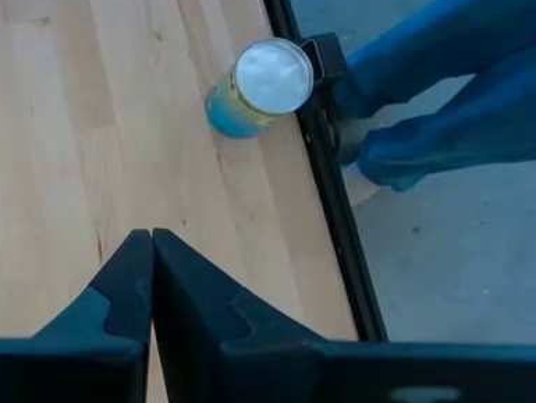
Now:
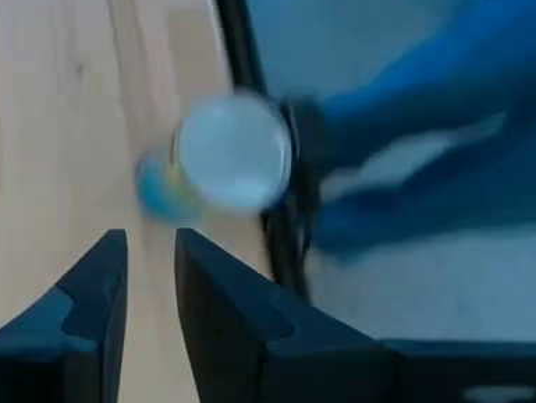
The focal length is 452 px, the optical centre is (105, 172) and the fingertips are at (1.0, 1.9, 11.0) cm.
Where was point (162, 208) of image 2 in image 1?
[226, 130]
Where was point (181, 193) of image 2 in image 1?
[239, 113]
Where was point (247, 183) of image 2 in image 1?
[285, 98]
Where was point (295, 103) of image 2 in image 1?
[319, 41]
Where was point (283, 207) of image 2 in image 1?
[318, 118]
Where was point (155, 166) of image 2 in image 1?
[219, 95]
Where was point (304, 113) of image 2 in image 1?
[326, 47]
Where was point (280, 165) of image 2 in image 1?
[306, 81]
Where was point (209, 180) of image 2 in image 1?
[258, 100]
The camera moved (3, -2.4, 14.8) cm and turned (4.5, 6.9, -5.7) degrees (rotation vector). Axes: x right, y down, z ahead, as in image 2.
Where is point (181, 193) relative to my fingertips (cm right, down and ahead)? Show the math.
In image 1: (239, 113)
Lens distortion: small
Corrected for the turn = (239, 113) rotated by (-4.5, -6.9, 5.7) degrees = (184, 160)
Disparity in y = 160 − 193 = -33 px
Pixels from centre = 160 − 172 = -12 px
Depth = (focal length × move down − pixels from centre × move ahead) ÷ disparity = (452 × (-2.4) − (-12) × 14.8) ÷ (-33) = (-1084.8 − (-177.6)) ÷ (-33) = -907.2 ÷ (-33) = 27.5 cm
Right of the camera = (x − centre x) × depth ÷ focal length = (181 − 105) × 27.5 ÷ 452 = 4.6 cm
Down from the camera = (y − centre y) × depth ÷ focal length = (193 − 172) × 27.5 ÷ 452 = 1.3 cm
Offset = (right, down, depth) − fingertips = (4.6, 1.3, 27.5) − (1.0, 1.9, 11.0) = (3.6, -0.6, 16.5) cm
Is that point where the fingertips would close? no
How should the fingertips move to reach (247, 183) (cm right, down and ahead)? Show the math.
In image 1: (285, 98)
Lens distortion: small
Corrected for the turn = (285, 98) rotated by (-4.5, -6.9, 5.7) degrees = (228, 151)
Disparity in y = 151 − 183 = -32 px
Pixels from centre = 151 − 172 = -21 px
Depth = (focal length × move down − pixels from centre × move ahead) ÷ disparity = (452 × (-2.4) − (-21) × 14.8) ÷ (-32) = (-1084.8 − (-310.8)) ÷ (-32) = -774 ÷ (-32) = 24.2 cm
Right of the camera = (x − centre x) × depth ÷ focal length = (247 − 105) × 24.2 ÷ 452 = 7.6 cm
Down from the camera = (y − centre y) × depth ÷ focal length = (183 − 172) × 24.2 ÷ 452 = 0.6 cm
Offset = (right, down, depth) − fingertips = (7.6, 0.6, 24.2) − (1.0, 1.9, 11.0) = (6.6, -1.3, 13.2) cm
Is that point where the fingertips would close? no
